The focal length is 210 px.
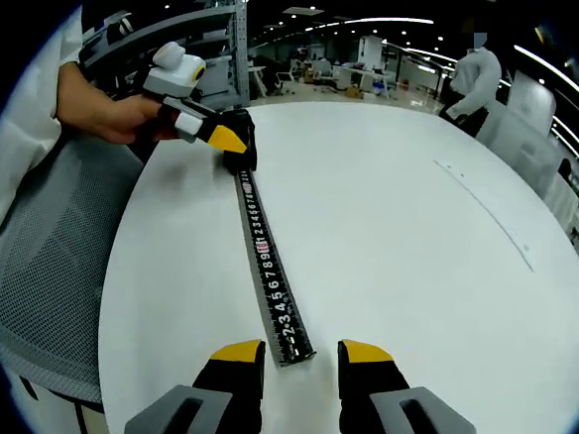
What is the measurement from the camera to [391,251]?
0.188 metres

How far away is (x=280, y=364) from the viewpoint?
0.122 m

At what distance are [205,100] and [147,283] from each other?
135.3 centimetres

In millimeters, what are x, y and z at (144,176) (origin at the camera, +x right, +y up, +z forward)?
(-286, 85, 338)

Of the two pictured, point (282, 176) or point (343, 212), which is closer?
point (343, 212)

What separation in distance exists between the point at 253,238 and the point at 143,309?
0.132 metres

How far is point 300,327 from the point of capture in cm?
13.3

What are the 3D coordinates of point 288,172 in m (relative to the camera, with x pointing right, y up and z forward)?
(-0.003, 0.064, 0.300)

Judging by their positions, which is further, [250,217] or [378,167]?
[378,167]

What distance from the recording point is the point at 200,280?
172 mm

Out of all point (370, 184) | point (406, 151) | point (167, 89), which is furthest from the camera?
point (406, 151)

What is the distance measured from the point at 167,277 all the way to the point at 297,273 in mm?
127

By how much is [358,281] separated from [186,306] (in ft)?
0.494

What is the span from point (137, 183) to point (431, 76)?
20.444ft

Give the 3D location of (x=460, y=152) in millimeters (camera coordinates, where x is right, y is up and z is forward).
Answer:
(444, 186, 400)

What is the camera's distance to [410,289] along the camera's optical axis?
0.158 m

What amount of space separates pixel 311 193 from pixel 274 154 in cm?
13.4

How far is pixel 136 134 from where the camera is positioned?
226mm

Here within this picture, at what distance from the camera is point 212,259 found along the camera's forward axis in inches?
7.40

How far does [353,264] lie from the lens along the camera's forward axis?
18.0 centimetres

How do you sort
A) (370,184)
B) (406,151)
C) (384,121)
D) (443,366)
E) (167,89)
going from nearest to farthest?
(443,366) → (167,89) → (370,184) → (406,151) → (384,121)

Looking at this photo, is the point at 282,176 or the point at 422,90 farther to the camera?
the point at 422,90

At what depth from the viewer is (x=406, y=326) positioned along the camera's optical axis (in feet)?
0.441
